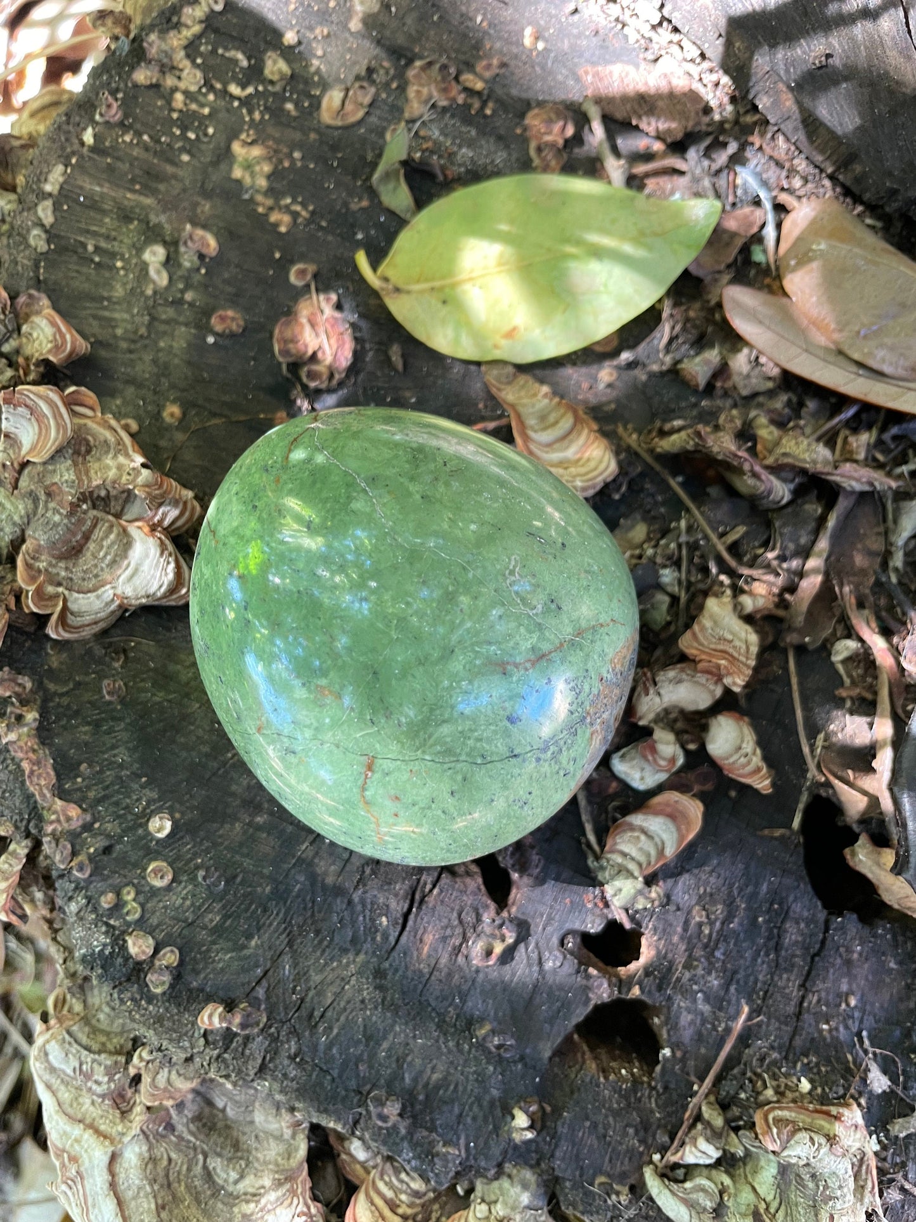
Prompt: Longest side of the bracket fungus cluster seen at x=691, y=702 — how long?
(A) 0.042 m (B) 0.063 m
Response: (A)

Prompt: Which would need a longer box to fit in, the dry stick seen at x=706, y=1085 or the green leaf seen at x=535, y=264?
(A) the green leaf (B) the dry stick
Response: (A)

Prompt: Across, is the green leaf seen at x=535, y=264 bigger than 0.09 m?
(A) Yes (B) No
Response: (B)

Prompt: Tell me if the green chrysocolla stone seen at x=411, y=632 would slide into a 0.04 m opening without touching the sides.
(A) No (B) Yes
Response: (A)

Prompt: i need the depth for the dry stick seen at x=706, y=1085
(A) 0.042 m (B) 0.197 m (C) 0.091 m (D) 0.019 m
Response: (B)

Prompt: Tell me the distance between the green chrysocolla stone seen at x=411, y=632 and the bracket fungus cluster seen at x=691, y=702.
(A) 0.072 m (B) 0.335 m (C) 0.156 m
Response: (A)

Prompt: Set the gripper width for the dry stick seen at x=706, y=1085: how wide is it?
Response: 0.002 m.

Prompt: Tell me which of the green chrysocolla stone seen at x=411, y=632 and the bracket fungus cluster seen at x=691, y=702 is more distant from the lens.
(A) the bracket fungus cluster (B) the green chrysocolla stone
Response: (A)

